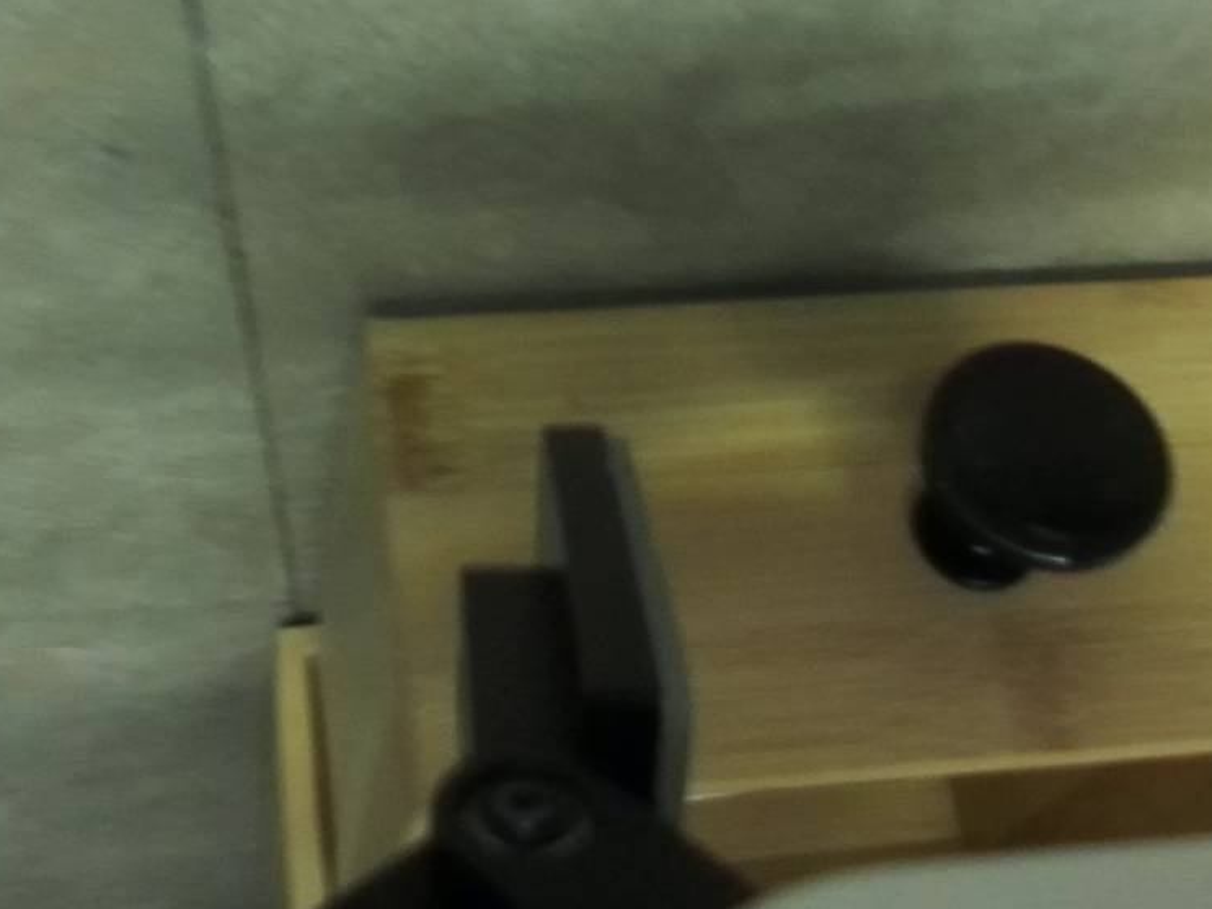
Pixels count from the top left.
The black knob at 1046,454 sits 21 cm from the camera.
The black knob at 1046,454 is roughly 3 cm across.
